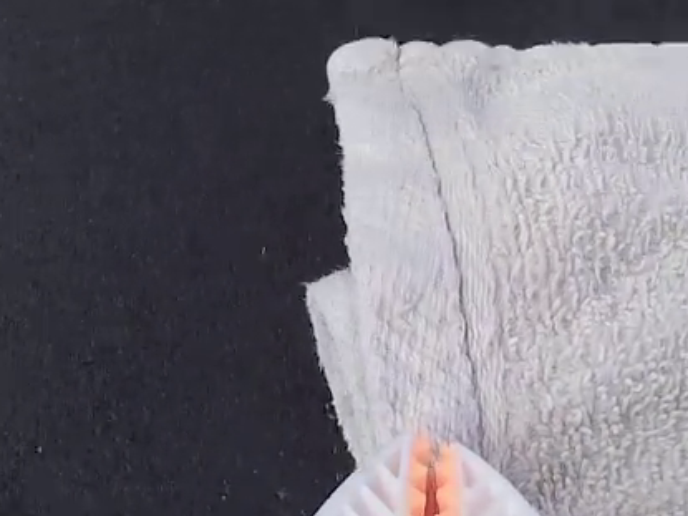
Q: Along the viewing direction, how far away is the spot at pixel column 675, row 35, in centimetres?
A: 18.6 centimetres, roughly.
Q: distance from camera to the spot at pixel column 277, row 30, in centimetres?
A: That's 17.8 centimetres.
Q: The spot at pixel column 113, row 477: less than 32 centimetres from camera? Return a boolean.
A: true
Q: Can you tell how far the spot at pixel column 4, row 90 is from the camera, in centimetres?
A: Roughly 17.0 centimetres from the viewpoint.
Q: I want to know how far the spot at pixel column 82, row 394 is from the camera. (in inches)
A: 6.0 inches from the camera.
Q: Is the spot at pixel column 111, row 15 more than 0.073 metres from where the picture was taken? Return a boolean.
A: true
